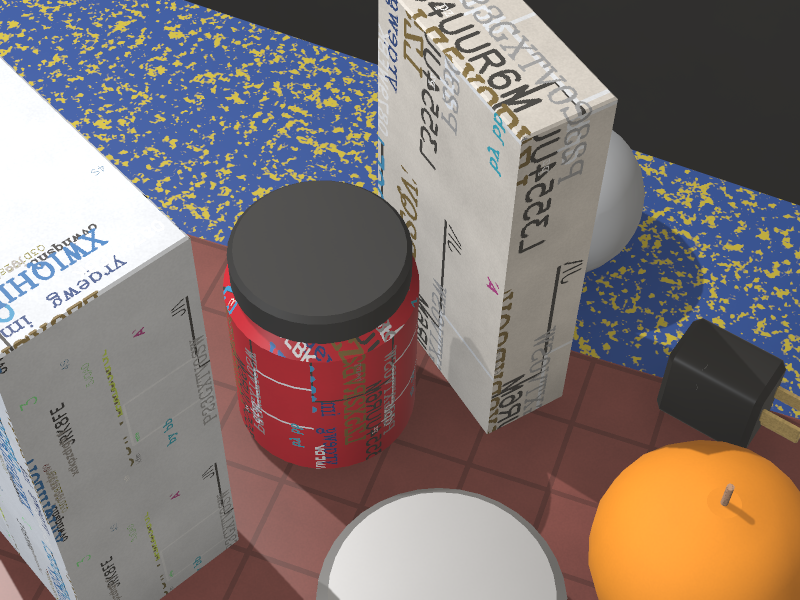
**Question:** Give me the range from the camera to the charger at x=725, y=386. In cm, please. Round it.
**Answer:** around 53 cm

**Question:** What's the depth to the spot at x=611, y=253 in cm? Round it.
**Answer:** around 58 cm

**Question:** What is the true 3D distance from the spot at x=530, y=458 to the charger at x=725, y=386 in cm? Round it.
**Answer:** around 8 cm

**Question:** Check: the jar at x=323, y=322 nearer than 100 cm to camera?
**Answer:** yes

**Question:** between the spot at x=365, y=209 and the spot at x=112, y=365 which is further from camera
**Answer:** the spot at x=365, y=209

